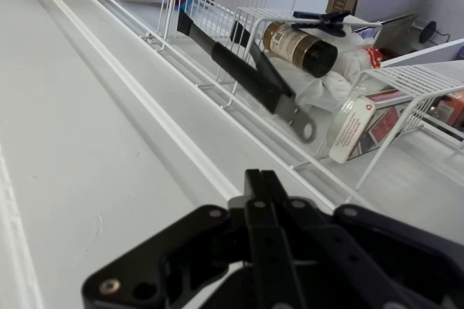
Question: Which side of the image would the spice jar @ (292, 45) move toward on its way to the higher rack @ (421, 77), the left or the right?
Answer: Right

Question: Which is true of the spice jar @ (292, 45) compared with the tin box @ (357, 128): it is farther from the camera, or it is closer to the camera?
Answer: Farther

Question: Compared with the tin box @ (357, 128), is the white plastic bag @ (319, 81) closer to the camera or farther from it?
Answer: Farther

